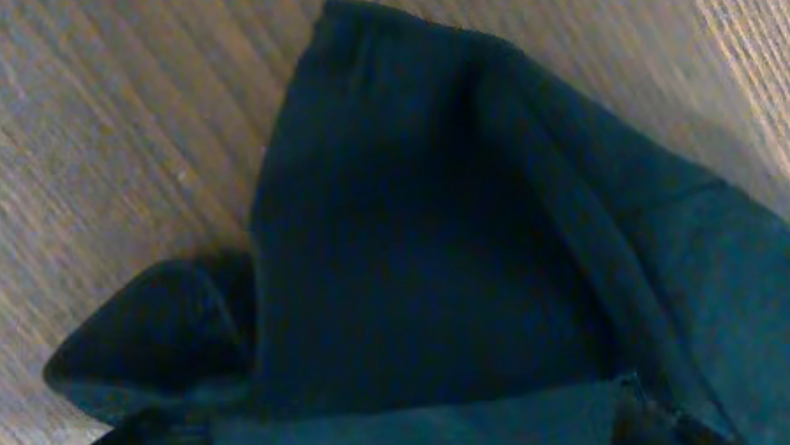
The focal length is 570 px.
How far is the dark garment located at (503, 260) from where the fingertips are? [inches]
I'd put it at 1.3 in.

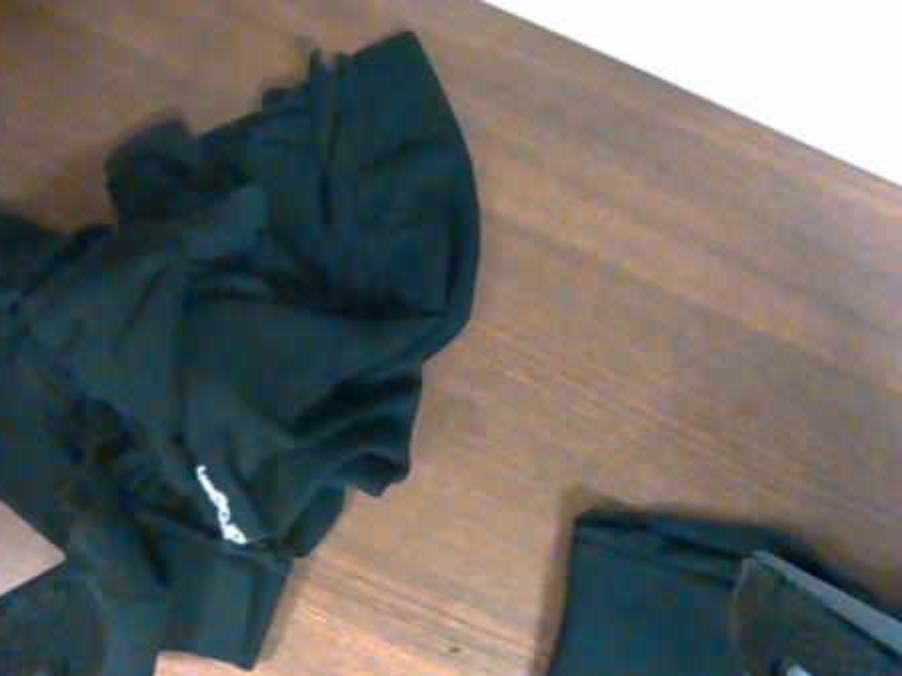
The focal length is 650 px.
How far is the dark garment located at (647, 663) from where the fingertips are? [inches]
I'd put it at 14.0 in.

